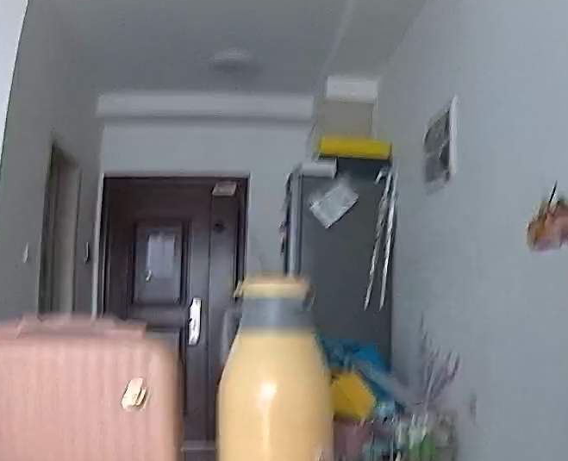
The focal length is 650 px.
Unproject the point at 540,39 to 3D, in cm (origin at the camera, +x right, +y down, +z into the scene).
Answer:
(73.4, -59.9, 176.8)

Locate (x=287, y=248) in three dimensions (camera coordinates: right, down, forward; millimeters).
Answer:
(18, 98, 3540)

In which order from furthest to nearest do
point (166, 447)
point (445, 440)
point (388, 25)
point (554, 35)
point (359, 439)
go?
point (388, 25)
point (359, 439)
point (445, 440)
point (554, 35)
point (166, 447)

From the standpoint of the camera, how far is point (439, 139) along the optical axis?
2687mm

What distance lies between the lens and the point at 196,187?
16.986 feet

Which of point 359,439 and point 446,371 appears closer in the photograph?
point 446,371

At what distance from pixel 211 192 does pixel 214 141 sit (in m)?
0.418

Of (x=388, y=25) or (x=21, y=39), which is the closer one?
(x=21, y=39)

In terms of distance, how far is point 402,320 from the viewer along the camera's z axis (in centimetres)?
321.8

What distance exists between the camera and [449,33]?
8.793ft

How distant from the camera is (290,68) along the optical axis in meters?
4.380

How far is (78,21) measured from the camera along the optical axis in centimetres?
360.4

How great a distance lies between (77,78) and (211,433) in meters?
2.836

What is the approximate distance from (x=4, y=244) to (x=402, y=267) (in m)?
2.012

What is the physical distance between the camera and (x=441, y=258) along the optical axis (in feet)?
8.576

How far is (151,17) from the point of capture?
11.847 ft

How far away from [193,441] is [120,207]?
194.5cm

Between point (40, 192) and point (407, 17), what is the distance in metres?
2.242

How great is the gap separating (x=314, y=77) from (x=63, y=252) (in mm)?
2108

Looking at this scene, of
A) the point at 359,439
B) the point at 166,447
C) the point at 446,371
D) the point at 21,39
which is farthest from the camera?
the point at 21,39

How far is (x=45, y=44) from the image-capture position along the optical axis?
3377 mm

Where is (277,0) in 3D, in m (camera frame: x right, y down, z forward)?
(-0.072, -1.257, 3.371)
